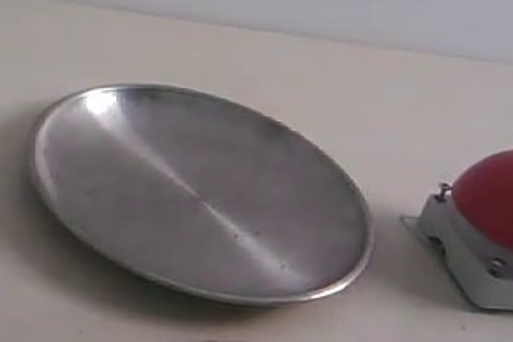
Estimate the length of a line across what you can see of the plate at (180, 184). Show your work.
Physical size: about 19.7 cm
Opposite edges: (33, 138), (371, 251)
Apparent size = sqrt((371 - 33)^2 + (251 - 138)^2) = 356 px
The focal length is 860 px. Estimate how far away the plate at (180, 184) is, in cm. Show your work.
Distance from the camera = focal length * physical size / apparent size = 860 * 19.7 / 356 = 47.6 cm
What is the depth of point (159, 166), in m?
0.52
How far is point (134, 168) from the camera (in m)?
0.51
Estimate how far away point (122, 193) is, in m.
0.49
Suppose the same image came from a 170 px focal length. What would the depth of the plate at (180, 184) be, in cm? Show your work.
Distance from the camera = focal length * physical size / apparent size = 170 * 19.7 / 356 = 9.4 cm
